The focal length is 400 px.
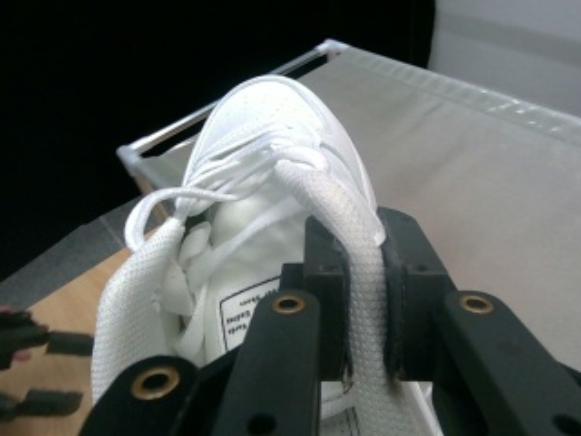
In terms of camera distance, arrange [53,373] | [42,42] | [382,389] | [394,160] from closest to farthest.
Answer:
1. [382,389]
2. [394,160]
3. [53,373]
4. [42,42]

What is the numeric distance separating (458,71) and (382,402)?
1.92 metres

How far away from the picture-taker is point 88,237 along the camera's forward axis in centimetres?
141.2

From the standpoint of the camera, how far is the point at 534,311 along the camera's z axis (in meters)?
0.20

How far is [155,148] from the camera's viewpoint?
0.38 meters

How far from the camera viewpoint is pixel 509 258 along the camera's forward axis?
8.69 inches

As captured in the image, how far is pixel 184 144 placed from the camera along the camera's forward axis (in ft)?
1.20

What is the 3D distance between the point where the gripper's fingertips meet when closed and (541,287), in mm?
155

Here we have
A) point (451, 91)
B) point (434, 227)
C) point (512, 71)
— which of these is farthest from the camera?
point (512, 71)

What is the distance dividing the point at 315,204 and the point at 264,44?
52.45 inches

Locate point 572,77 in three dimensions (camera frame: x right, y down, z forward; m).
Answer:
(1.048, -0.523, 1.369)

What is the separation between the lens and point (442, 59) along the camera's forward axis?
1729 mm

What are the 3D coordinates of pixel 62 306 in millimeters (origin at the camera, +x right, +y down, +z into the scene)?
(-276, 108, 505)

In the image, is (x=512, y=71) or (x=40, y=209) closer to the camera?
(x=40, y=209)

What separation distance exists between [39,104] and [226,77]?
52.2 cm

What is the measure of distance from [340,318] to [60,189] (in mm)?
1364

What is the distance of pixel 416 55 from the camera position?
5.436 feet

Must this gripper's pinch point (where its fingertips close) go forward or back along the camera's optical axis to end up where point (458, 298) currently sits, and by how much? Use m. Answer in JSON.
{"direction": "back", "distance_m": 0.043}

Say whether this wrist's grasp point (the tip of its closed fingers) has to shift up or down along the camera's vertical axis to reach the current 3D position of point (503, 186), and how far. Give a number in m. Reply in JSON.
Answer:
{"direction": "up", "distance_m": 0.028}

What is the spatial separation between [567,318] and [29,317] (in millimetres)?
430

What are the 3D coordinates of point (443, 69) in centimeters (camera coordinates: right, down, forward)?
(70.5, -68.0, 175.1)

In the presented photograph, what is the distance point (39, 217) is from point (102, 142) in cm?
29.7

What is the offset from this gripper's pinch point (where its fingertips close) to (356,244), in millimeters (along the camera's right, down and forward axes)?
(-4, 0, -23)

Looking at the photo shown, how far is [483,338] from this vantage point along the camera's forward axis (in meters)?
0.06

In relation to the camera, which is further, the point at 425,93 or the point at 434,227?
the point at 425,93

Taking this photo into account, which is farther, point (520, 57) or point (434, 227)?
point (520, 57)

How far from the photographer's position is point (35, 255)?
1304 mm
